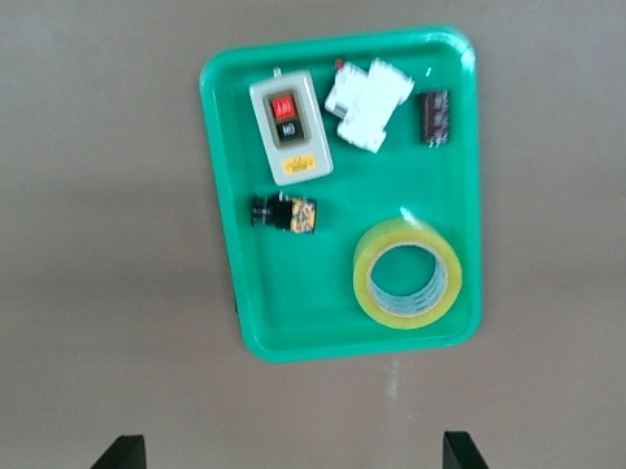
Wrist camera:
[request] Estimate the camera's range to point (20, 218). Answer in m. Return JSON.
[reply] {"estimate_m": 0.562}
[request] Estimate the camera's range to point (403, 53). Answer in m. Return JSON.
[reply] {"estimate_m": 0.491}
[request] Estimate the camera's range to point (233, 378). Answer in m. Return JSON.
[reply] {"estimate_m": 0.607}
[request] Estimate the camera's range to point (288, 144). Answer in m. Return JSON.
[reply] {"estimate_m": 0.476}
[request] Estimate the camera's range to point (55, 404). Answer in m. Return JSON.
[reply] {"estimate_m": 0.628}
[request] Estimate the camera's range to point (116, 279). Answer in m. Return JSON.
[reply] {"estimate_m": 0.578}
